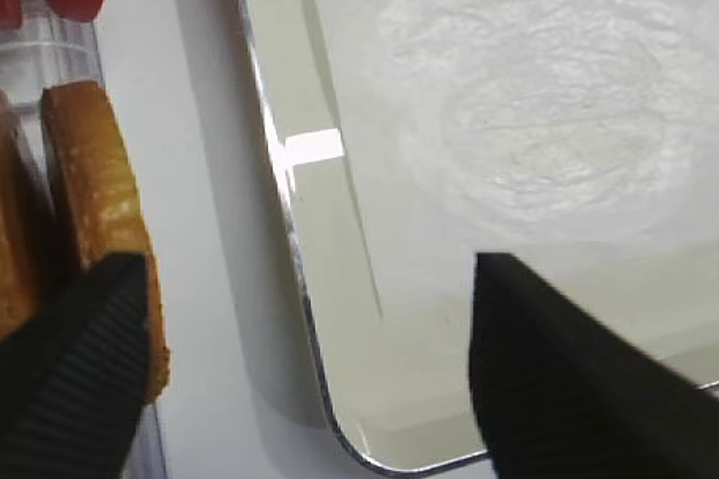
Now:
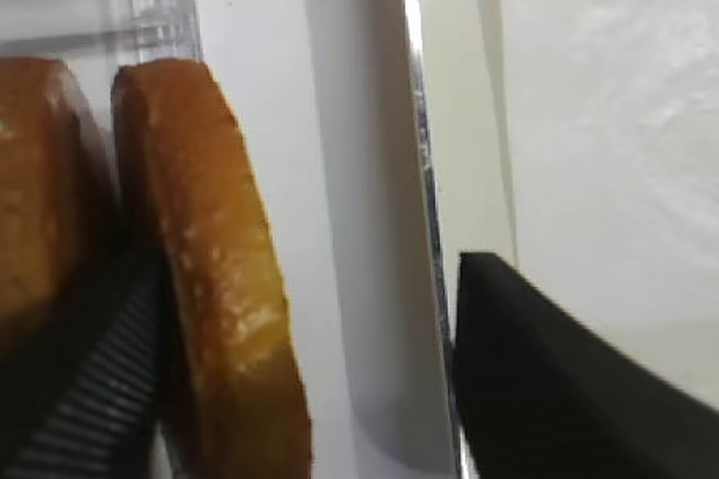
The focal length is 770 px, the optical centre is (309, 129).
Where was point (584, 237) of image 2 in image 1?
[414, 226]
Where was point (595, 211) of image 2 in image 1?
[420, 206]
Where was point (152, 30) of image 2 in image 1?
hidden
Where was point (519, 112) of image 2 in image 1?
[353, 137]
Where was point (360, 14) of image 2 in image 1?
[228, 78]
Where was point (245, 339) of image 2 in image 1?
[109, 205]
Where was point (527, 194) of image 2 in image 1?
[366, 197]
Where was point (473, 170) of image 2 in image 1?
[323, 182]
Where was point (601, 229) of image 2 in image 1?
[427, 219]
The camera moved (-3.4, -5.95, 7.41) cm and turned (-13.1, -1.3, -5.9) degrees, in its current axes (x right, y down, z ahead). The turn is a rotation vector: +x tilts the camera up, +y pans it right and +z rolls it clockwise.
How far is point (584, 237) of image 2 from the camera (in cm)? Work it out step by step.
Same point in image 1: (414, 226)
Lens distortion: small
Without the rotation = (414, 226) rotated by (13.1, 1.3, 5.9) degrees = (430, 61)
Shift in y = 61 - 237 = -176 px
Pixels from centre = 61 - 129 = -68 px
Depth = (focal length · move down - pixels from centre · move ahead) / shift = (770 · (-5.95) - (-68) · 7.41) / (-176) = (-4581.5 - (-503.88)) / (-176) = -4077.62 / (-176) = 23.2 cm
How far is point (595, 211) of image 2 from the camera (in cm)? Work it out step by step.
Same point in image 1: (420, 206)
Lens distortion: small
Without the rotation = (420, 206) rotated by (13.1, 1.3, 5.9) degrees = (439, 41)
Shift in y = 41 - 211 = -170 px
Pixels from centre = 41 - 129 = -88 px
Depth = (focal length · move down - pixels from centre · move ahead) / shift = (770 · (-5.95) - (-88) · 7.41) / (-170) = (-4581.5 - (-652.08)) / (-170) = -3929.42 / (-170) = 23.1 cm
